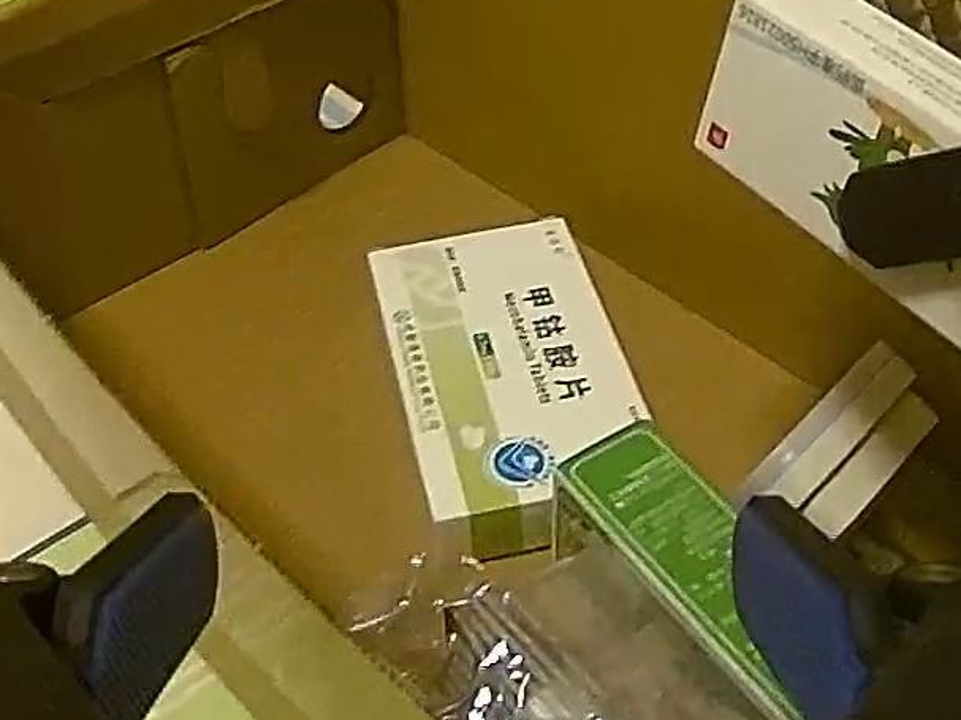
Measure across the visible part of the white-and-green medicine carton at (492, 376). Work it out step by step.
True span ≈ 7.1 cm
Edges: (402, 399), (621, 344)
Apparent span = sqrt((621 - 402)^2 + (399 - 344)^2) = 226 px
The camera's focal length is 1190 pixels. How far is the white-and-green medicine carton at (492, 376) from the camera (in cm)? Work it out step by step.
Depth = focal length * true span / apparent span = 1190 * 7.1 / 226 = 37.4 cm
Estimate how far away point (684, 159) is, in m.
0.388
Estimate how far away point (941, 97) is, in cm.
20.5
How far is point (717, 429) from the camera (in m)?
0.381
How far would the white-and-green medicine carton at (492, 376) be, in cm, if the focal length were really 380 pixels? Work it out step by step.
Depth = focal length * true span / apparent span = 380 * 7.1 / 226 = 11.9 cm
